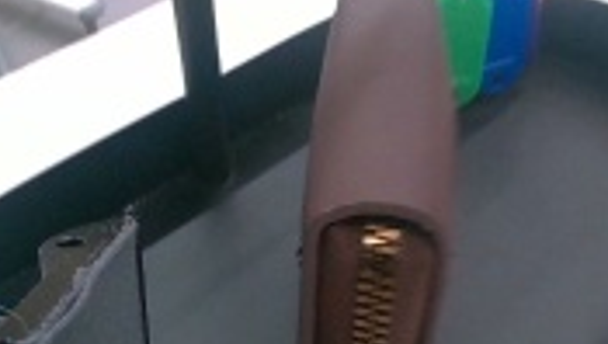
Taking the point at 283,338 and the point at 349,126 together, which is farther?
the point at 283,338

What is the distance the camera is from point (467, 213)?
0.24 meters

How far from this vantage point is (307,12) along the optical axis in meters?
0.38

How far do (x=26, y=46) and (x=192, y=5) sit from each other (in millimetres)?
1529

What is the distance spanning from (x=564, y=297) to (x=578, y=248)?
0.069 feet

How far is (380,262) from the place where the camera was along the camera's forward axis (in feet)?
0.41

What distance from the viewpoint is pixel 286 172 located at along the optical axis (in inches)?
10.38

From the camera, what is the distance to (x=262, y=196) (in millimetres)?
254

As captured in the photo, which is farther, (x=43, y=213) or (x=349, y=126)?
(x=43, y=213)

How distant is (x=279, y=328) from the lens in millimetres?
211

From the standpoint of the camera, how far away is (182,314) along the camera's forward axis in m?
0.22

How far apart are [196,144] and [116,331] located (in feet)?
0.52

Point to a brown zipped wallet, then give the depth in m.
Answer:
(373,203), 0.119 m

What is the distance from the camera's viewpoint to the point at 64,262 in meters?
0.09

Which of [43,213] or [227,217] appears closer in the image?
[43,213]

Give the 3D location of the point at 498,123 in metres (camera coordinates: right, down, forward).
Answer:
(0.072, -0.017, 0.280)

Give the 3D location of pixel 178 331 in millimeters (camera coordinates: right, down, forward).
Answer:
(-36, 46, 212)
